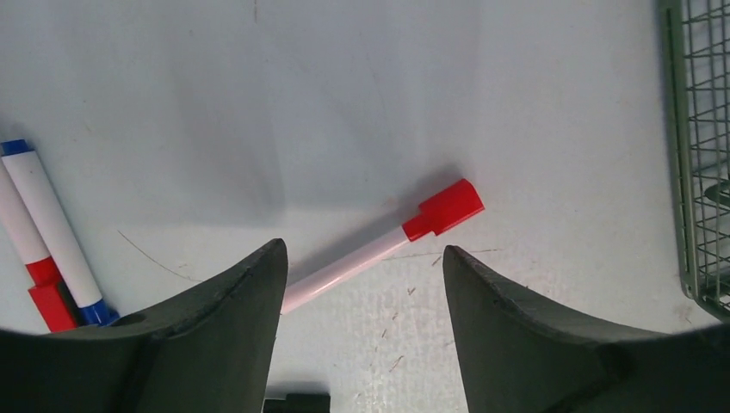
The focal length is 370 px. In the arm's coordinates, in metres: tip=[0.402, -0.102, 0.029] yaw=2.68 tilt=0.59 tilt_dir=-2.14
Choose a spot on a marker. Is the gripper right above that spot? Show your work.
Marker: pixel (21, 161)
Going straight down, the gripper lands at: (360, 237)
Offset right in the picture: about -0.131 m
Offset up in the picture: about 0.038 m
Picture right, in the arm's axes = (cos(yaw), sin(yaw)) = (cos(2.68), sin(2.68)) = (-0.895, 0.445)
Picture up, in the arm's axes = (-sin(yaw), cos(yaw)) = (-0.445, -0.895)
Move = offset right * picture right + offset up * picture up = -0.131 * (-0.895, 0.445) + 0.038 * (-0.445, -0.895) = (0.100, -0.092) m
New position = tip + move = (0.402, -0.102) + (0.100, -0.092) = (0.502, -0.194) m
Distance to move = sqrt(0.100^2 + (-0.092)^2) = 0.136 m
Lined up (within 0.02 m)? 0.136 >= 0.02, so no
